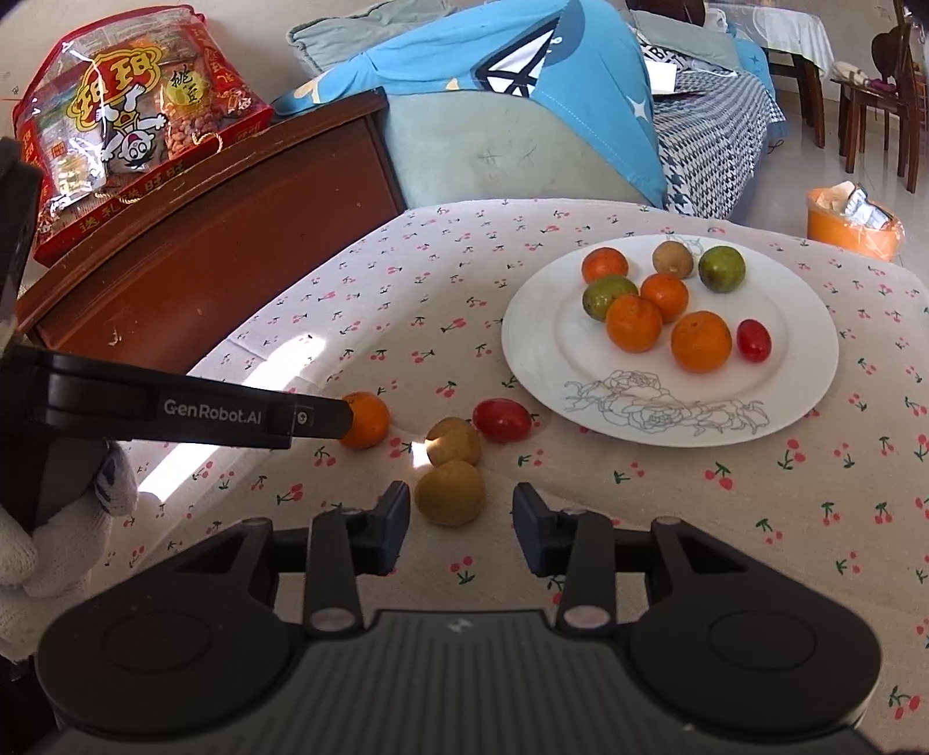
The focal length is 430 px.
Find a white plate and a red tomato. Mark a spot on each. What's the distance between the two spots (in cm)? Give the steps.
White plate: at (668, 418), depth ≈ 17.7 cm
Red tomato: at (502, 418), depth ≈ 20.4 cm
Difference in the image plane ≈ 7.3 cm
Depth difference = 20.4 - 17.7 = 2.7 cm
Distance = √(difference in the image plane² + depth difference²) = √(7.3² + 2.7²) = 7.8 cm
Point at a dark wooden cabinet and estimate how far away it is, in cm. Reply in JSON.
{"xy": [231, 233], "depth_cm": 37.3}
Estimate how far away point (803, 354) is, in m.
0.18
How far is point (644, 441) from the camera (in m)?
0.17
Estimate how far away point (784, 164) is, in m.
1.24
